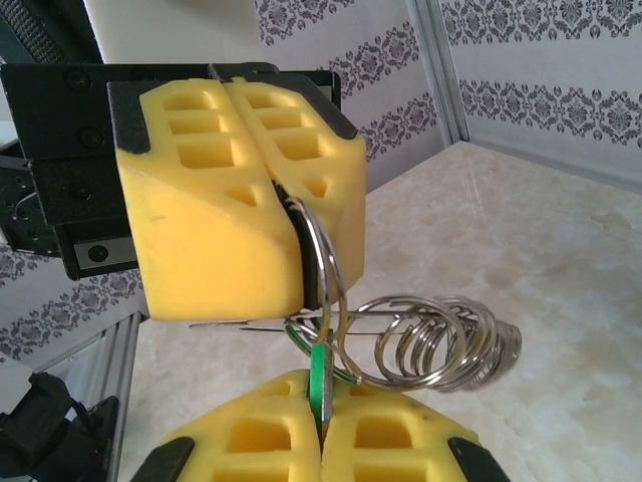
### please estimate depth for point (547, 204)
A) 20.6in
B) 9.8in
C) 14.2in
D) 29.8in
A)

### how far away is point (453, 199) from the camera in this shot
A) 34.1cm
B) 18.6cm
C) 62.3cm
C)

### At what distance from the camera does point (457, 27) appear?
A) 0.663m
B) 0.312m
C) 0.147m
A)

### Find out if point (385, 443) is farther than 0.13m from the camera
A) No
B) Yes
A)

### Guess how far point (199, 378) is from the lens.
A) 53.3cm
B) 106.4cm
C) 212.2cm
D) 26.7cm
A)

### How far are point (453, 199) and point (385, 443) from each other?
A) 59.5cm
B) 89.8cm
A)

